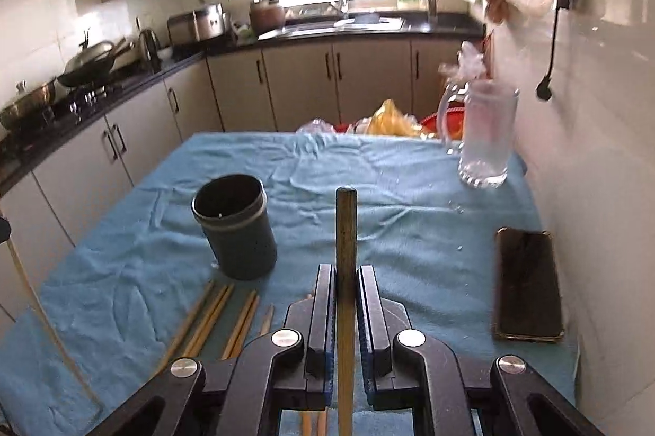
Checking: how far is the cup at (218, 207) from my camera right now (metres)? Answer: approx. 0.358 metres
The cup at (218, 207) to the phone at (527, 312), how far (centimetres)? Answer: approx. 35.9 centimetres
